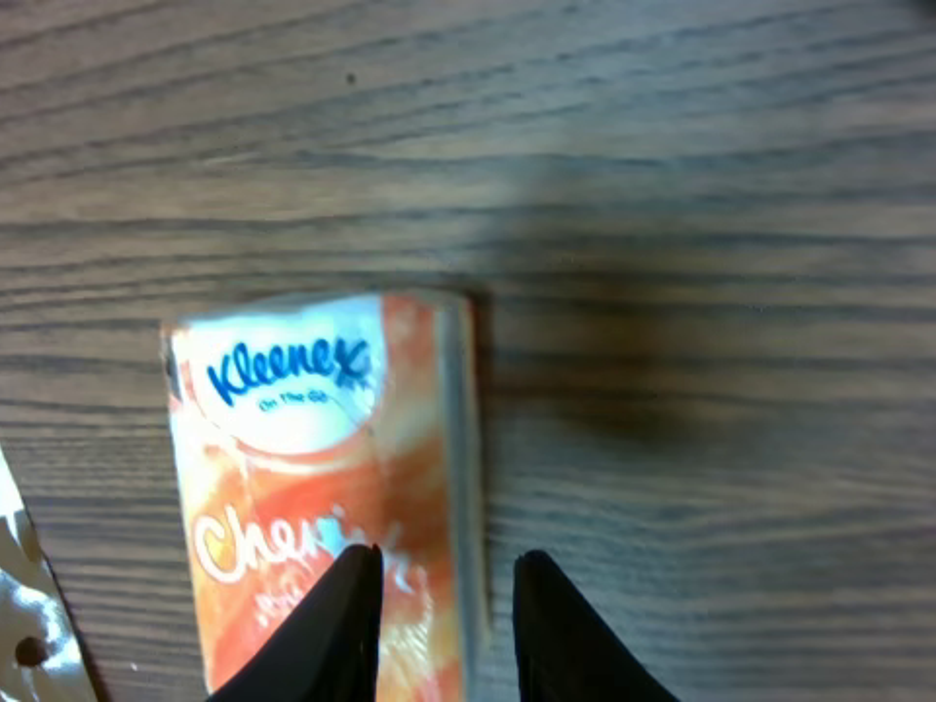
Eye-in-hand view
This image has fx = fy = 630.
The lateral offset of the orange box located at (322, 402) from the gripper fingertips is twenty-one millimetres to the left.
Viewed through the wrist-mounted camera, the orange box is displaced vertically from the gripper's boresight by twenty-one millimetres up.
The forward distance from the fingertips along the gripper's pointing direction to the orange box is sixteen millimetres.
